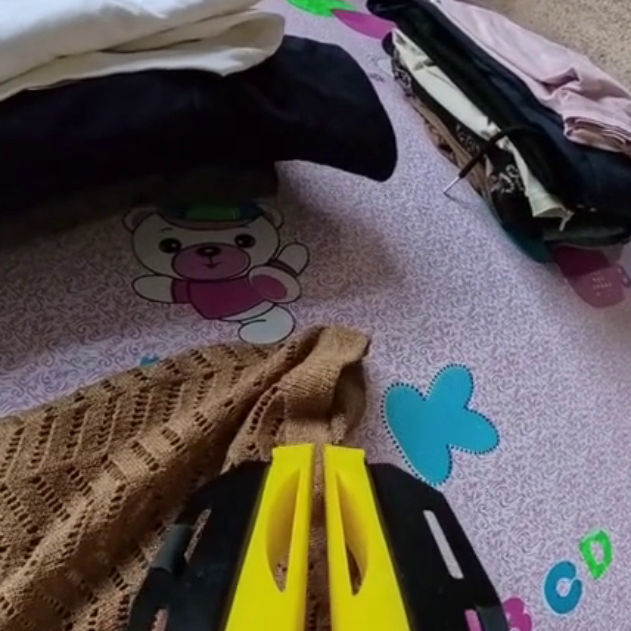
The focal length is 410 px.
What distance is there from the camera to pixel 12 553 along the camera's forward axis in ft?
0.499

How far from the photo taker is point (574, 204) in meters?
0.368

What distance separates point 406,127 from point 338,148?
0.261m

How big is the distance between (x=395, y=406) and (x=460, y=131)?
35.3 cm

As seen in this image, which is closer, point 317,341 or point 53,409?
point 53,409

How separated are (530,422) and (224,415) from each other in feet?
0.872

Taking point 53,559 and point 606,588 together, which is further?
point 606,588

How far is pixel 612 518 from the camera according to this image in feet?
0.999

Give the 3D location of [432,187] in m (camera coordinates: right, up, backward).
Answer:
(0.125, 0.146, -0.453)

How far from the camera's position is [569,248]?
0.506m

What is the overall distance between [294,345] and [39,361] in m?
0.165

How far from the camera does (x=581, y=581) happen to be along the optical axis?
0.847 feet

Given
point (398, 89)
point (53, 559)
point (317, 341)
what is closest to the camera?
point (53, 559)

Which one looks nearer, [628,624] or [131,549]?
[131,549]

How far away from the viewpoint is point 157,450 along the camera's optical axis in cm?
20.2

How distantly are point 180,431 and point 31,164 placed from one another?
182mm

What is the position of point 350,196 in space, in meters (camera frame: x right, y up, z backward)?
(0.031, 0.114, -0.398)

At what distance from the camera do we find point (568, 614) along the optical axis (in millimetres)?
238

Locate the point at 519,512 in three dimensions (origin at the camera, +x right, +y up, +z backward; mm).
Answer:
(165, -146, -276)

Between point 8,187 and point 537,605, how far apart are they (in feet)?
1.553

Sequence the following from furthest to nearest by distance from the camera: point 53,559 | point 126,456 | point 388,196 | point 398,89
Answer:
point 398,89
point 388,196
point 126,456
point 53,559

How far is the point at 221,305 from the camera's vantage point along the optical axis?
0.293m

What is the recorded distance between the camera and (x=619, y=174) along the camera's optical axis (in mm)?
332
